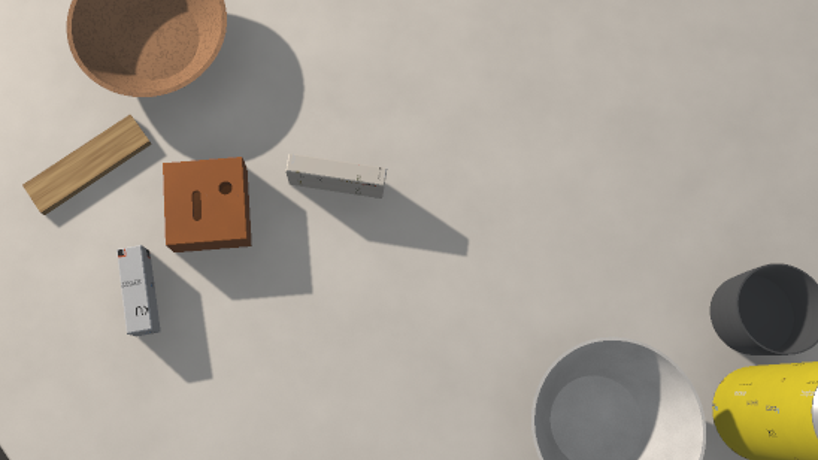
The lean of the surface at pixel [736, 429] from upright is 0 degrees.
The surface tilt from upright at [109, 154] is 89 degrees.
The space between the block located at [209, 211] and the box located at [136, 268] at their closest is 1.7 cm.
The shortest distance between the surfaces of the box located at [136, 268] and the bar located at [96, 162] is 6.2 cm.
